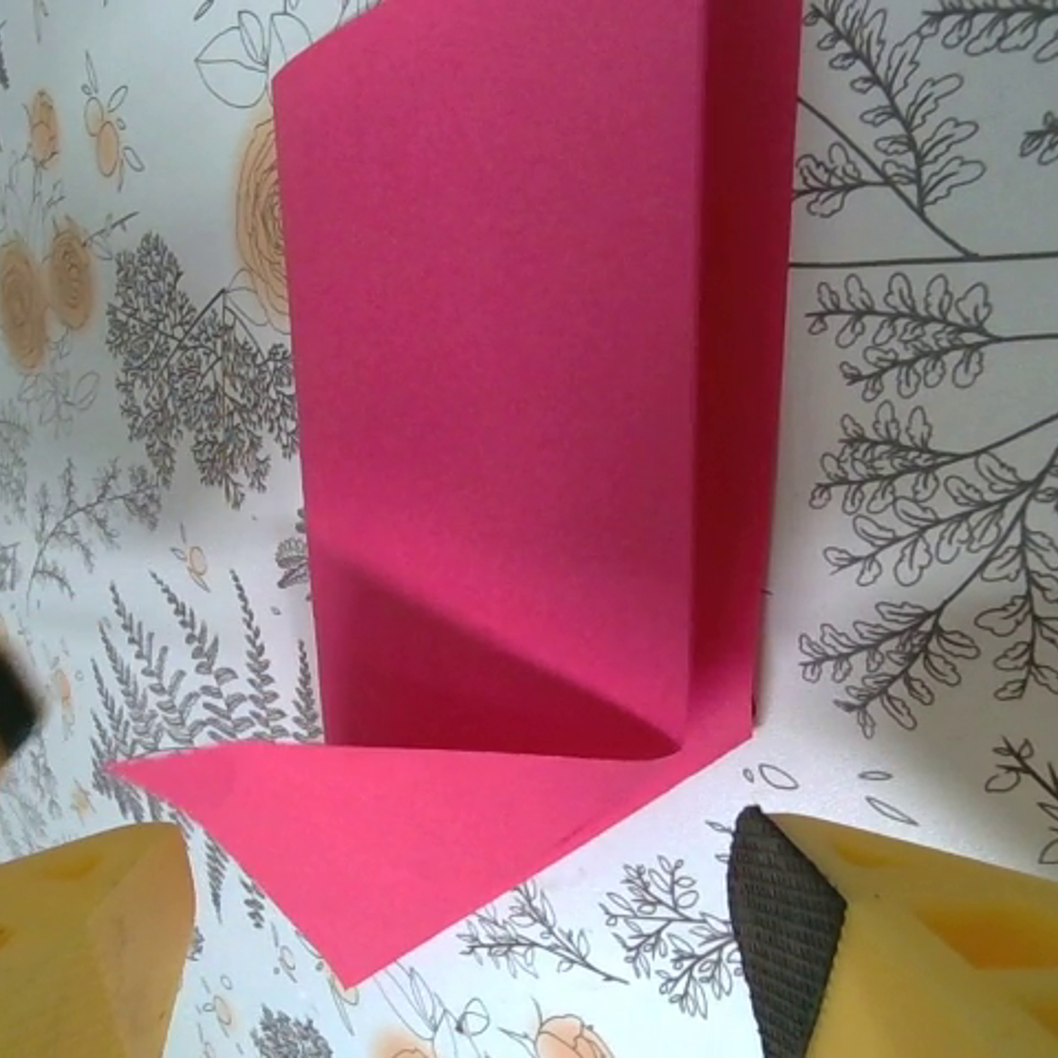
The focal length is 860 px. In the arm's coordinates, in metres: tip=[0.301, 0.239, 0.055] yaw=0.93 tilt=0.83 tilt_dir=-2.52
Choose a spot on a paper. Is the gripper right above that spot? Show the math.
Paper: at (541, 265)
Spot straight below the gripper: (649, 750)
Gap right in the picture ≈ -0.019 m
Gap up in the picture ≈ 0.064 m
Picture right, in the arm's axes = (cos(yaw), sin(yaw)) = (cos(0.93), sin(0.93)) = (0.598, 0.802)
Picture up, in the arm's axes = (-sin(yaw), cos(yaw)) = (-0.802, 0.598)
Move = gap right × picture right + gap up × picture up = -0.019 × (0.598, 0.802) + 0.064 × (-0.802, 0.598) = (-0.063, 0.023) m
Goal = tip + move = (0.301, 0.239) + (-0.063, 0.023) = (0.238, 0.262) m
Distance to move = √((-0.063)² + 0.023²) = 0.067 m
Lined up (within 0.02 m)? 0.067 ≥ 0.02, so no
